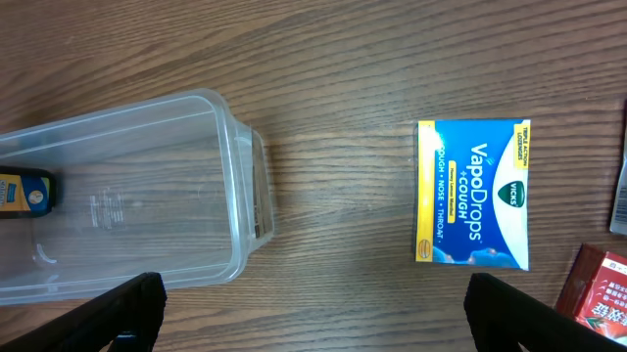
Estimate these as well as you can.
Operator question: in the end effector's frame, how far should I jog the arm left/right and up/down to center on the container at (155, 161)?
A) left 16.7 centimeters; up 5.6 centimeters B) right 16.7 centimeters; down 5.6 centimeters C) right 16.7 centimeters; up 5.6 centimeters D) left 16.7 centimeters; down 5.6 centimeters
D

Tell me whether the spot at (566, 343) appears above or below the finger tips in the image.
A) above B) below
B

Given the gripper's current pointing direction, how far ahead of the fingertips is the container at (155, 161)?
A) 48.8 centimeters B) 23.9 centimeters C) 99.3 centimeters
B

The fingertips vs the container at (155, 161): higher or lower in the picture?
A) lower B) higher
A

